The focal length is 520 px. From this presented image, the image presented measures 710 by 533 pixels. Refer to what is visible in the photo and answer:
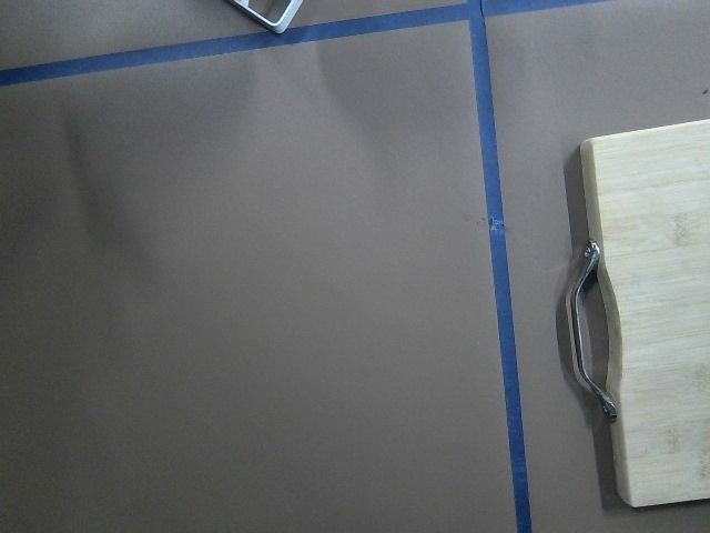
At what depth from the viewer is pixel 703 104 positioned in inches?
12.59

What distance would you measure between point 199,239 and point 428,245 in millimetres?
151

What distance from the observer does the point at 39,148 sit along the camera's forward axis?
13.44 inches

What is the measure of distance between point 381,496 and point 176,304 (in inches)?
7.44

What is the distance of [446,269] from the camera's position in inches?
13.22

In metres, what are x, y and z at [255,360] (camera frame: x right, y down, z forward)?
(-0.067, 0.061, 0.346)

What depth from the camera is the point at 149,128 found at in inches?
13.27

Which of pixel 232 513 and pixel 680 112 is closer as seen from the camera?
pixel 680 112

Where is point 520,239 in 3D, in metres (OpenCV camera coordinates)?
(0.106, -0.019, 0.332)

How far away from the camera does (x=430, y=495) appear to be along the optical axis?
348 millimetres

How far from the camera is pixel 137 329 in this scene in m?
0.348

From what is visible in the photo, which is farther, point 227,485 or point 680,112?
point 227,485

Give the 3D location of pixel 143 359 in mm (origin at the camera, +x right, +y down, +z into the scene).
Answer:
(-143, 61, 349)

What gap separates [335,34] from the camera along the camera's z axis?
1.073 ft

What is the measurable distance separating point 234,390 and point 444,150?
0.210m

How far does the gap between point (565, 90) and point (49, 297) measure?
36.4cm

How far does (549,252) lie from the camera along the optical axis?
1.089 ft

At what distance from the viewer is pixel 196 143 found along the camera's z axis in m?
0.337

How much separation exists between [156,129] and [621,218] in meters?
0.300

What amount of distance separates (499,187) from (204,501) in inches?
11.42

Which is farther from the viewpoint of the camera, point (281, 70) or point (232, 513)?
point (232, 513)
